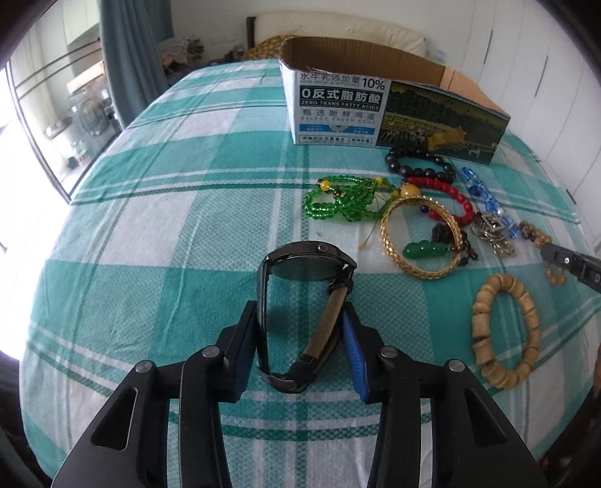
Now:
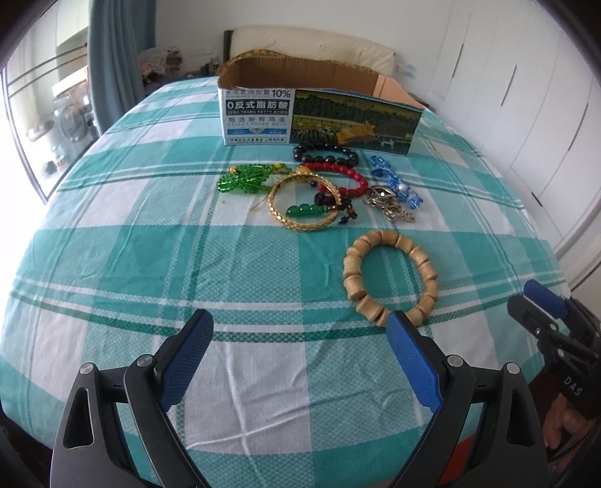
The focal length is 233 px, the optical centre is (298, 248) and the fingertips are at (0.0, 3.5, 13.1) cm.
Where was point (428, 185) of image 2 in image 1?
[514, 204]
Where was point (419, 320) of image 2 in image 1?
[526, 375]
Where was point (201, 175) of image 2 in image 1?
[275, 189]
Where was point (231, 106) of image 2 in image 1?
[307, 94]
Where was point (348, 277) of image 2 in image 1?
[480, 341]
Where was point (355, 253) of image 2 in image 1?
[485, 311]
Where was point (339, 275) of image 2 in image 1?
[467, 336]
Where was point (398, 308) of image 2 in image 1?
[510, 364]
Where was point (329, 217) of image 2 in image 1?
[454, 260]
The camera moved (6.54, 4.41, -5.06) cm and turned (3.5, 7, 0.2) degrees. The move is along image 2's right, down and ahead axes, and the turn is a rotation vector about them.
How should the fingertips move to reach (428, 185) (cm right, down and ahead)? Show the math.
Same point in image 1: (514, 204)
Lens distortion: too large to triangulate
Depth by eye ≈ 27.4 cm
Right of the camera ≈ 17.7 cm
Down from the camera ≈ -8.6 cm
From the fingertips = (right, down, depth) - fingertips = (17.7, -8.6, 27.4) - (0.0, 3.5, 13.1) = (17.7, -12.1, 14.3) cm
Would closing now pinch that exact spot? no
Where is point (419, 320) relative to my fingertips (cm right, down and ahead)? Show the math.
Same point in image 1: (526, 375)
Lens distortion: too large to triangulate
Depth by eye ≈ 14.6 cm
Right of the camera ≈ 8.7 cm
Down from the camera ≈ 5.2 cm
From the fingertips = (right, down, depth) - fingertips = (8.7, 5.2, 14.6) - (0.0, 3.5, 13.1) = (8.7, 1.7, 1.5) cm
Would closing now pinch that exact spot? no
